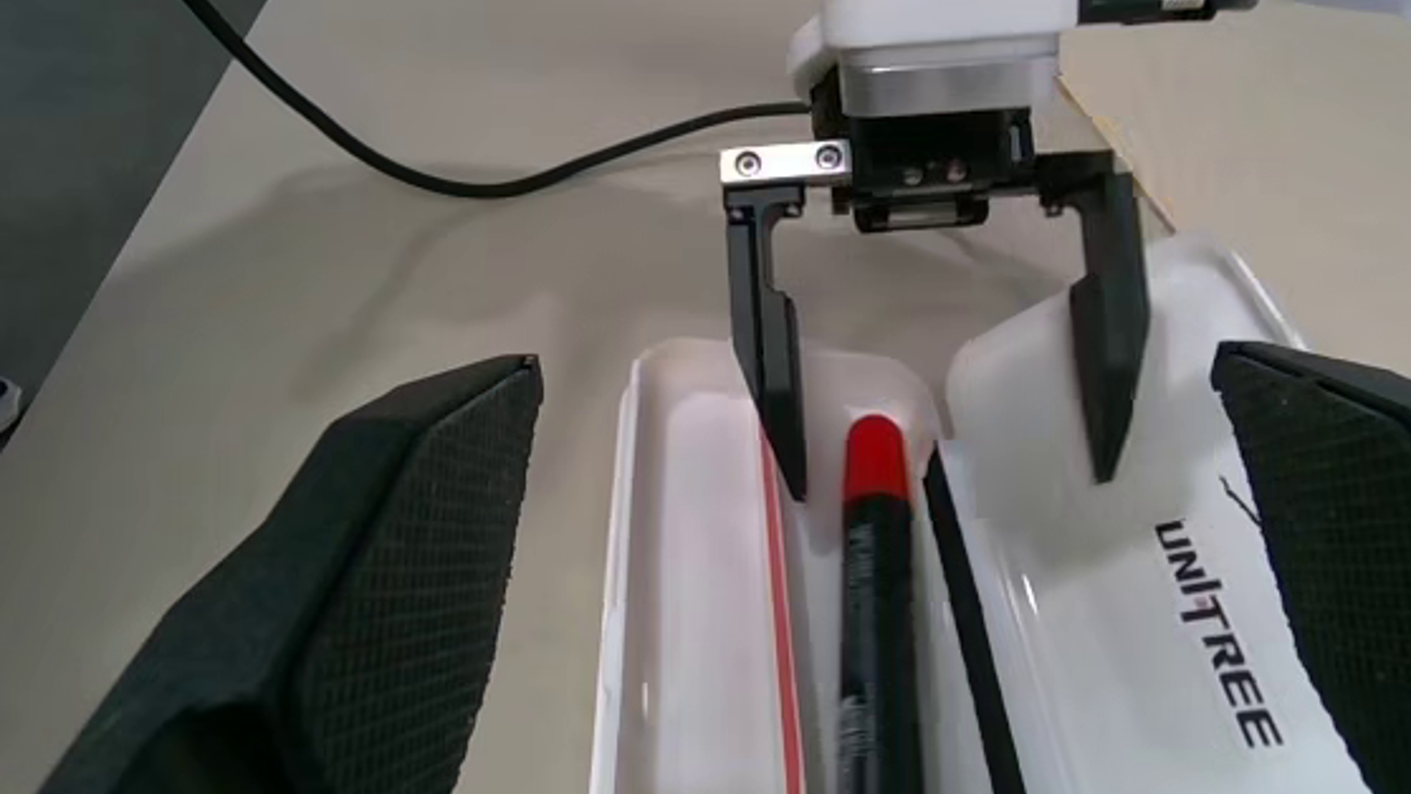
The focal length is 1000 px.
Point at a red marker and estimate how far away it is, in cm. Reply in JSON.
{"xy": [878, 729], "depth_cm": 21.2}
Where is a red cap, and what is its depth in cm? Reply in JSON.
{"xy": [873, 464], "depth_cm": 27.0}
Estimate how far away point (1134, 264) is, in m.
0.230
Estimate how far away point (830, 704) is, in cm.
23.0
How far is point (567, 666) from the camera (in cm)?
22.1
